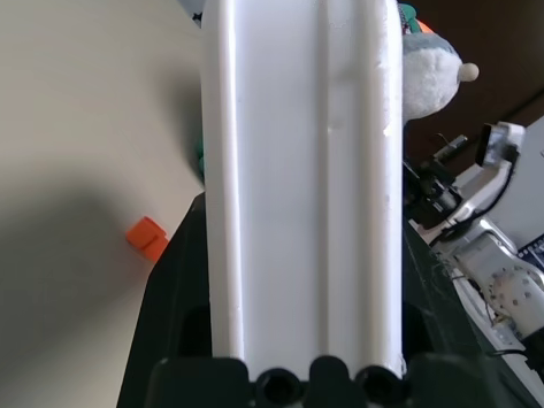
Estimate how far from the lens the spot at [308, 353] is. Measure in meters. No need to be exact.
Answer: 0.08m.
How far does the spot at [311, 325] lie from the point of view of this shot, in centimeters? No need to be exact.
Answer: 8cm.
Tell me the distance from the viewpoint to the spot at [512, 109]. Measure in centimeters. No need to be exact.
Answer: 223cm.
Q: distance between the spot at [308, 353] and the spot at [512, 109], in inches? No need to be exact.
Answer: 98in.
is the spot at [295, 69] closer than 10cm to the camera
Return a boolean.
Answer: True
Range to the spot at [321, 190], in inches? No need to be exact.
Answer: 3in.
